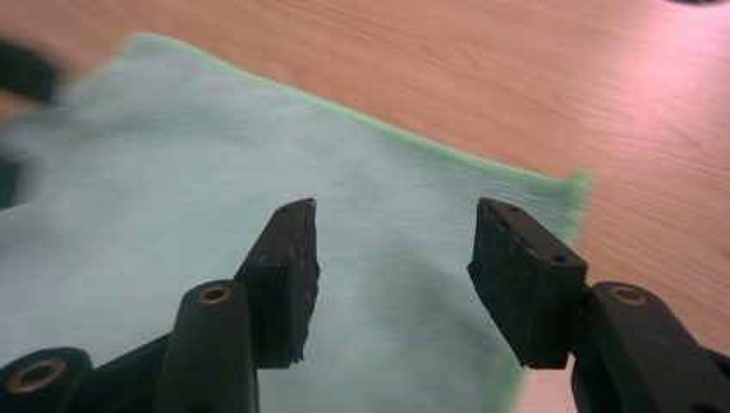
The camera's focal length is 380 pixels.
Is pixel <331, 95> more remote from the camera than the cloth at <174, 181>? Yes
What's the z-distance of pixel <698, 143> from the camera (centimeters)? 15.7 cm
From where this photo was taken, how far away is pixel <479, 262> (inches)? 3.8 in
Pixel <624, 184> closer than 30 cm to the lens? Yes
